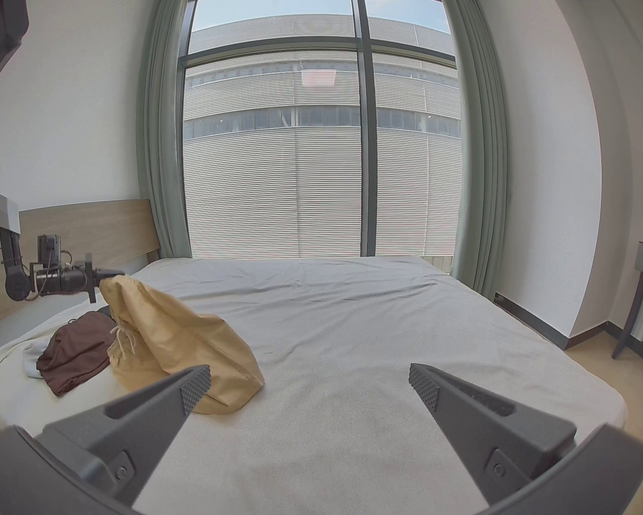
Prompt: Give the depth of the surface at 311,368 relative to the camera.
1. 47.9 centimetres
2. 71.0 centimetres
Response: 1.

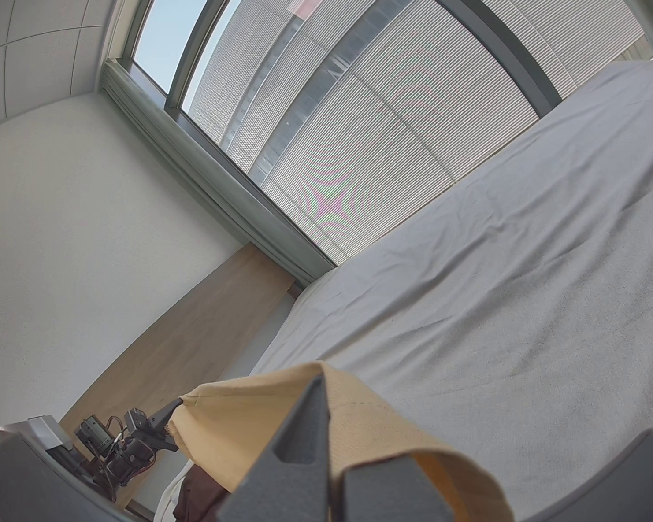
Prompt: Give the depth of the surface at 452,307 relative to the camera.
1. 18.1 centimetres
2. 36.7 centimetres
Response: 2.

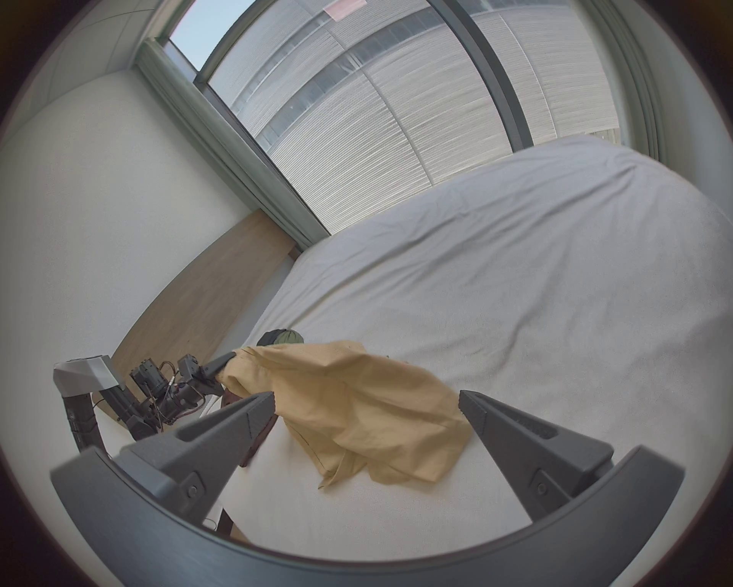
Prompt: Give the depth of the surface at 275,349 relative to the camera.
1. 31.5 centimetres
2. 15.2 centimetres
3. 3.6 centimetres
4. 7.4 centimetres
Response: 1.

